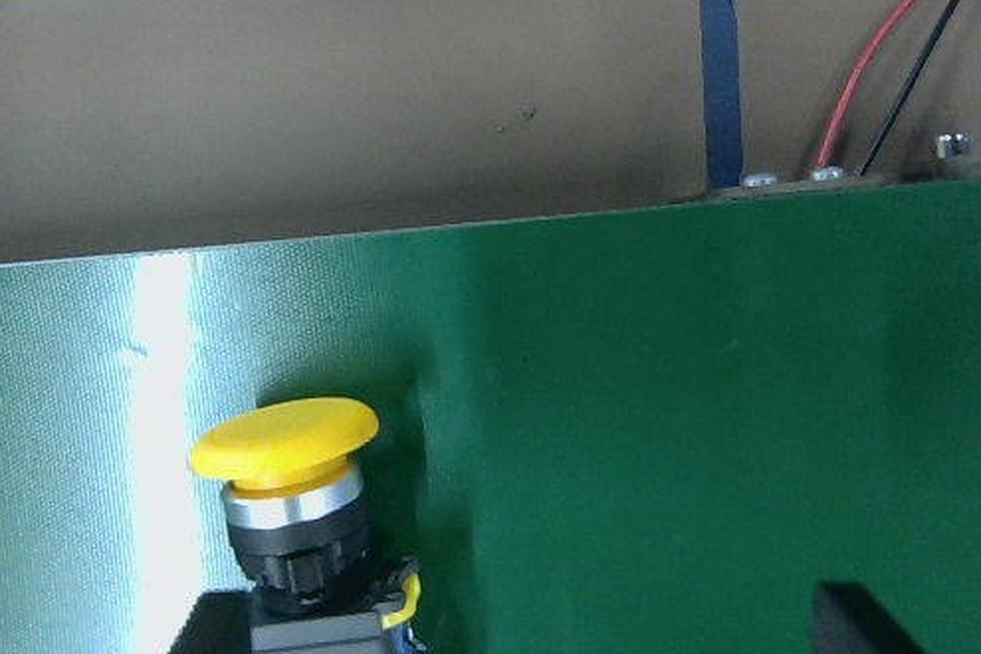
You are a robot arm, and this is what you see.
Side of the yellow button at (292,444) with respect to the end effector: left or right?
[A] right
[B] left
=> B
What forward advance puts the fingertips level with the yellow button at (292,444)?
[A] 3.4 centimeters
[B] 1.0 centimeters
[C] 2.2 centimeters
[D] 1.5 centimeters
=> A
